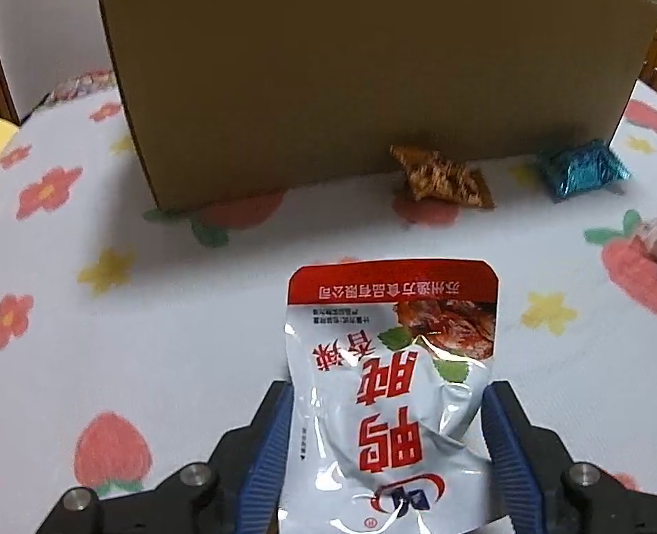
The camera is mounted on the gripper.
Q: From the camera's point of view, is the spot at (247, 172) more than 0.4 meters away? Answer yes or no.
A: no
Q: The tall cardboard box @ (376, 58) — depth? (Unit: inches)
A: 7.0 inches
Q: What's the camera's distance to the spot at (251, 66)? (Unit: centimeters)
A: 16.7 centimeters
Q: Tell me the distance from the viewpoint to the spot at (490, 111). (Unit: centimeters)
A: 21.3 centimeters
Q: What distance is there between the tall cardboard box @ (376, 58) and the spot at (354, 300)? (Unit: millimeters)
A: 117 millimeters
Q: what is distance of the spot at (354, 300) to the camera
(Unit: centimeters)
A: 12.7 centimeters
